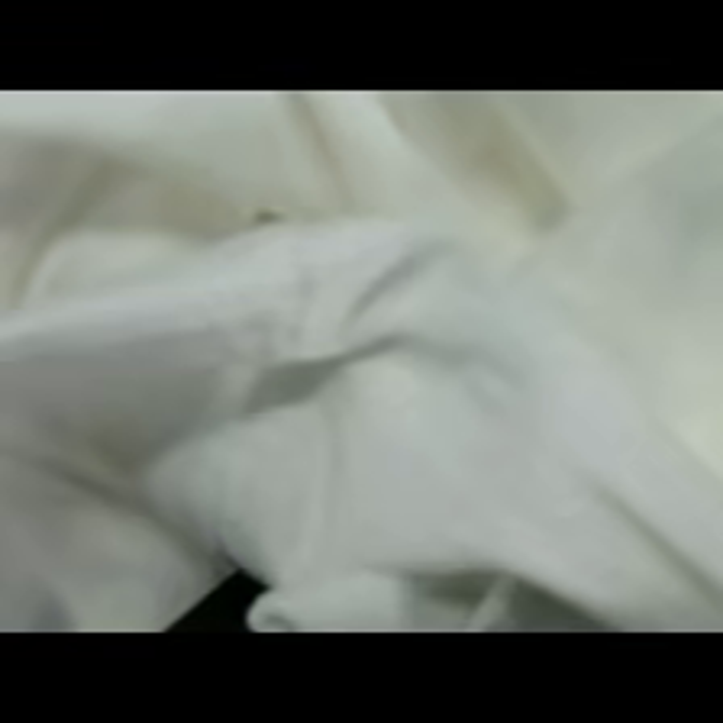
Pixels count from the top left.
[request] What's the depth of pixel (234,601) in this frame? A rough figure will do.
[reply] Somewhere near 14 cm.
